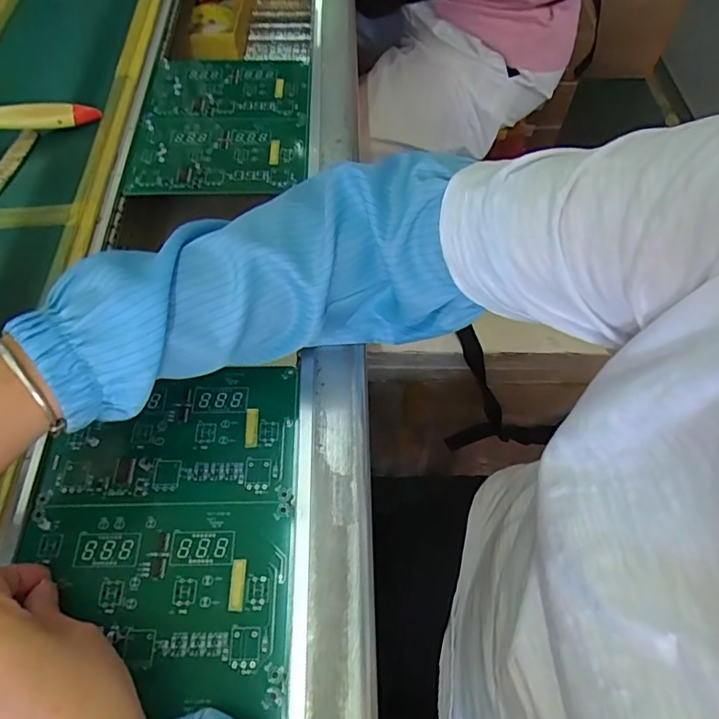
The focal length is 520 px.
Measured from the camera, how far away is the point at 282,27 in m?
0.976

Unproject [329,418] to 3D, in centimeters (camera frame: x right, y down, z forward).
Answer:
(-2.1, 4.2, 36.3)

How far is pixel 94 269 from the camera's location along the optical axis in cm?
29.0

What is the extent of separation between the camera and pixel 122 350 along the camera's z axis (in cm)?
26.9

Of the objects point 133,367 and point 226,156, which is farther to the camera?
point 226,156

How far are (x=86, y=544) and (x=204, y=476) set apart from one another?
83 millimetres

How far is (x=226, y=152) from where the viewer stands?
539 mm

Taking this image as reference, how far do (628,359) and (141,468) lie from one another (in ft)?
1.027

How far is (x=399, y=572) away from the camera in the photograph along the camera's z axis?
572 mm

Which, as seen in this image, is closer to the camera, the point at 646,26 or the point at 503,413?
the point at 646,26

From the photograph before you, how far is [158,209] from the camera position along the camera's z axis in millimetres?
522

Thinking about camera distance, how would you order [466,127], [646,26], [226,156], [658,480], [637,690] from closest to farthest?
[637,690]
[658,480]
[646,26]
[226,156]
[466,127]

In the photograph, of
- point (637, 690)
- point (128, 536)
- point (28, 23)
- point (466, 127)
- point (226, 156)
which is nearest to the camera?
point (637, 690)

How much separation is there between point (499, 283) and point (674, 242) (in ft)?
0.299

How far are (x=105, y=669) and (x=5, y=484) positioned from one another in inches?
6.09

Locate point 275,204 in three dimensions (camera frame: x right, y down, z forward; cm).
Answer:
(-5.4, -9.9, 33.0)

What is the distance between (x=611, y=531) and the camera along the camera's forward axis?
28.0 cm

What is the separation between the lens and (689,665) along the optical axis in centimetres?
21.7

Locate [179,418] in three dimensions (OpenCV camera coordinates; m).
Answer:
(-0.132, 0.043, 0.377)

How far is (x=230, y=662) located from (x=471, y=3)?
1136 mm

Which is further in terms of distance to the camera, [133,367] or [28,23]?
[28,23]

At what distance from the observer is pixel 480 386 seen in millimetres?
732

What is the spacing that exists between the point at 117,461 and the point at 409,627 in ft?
1.207
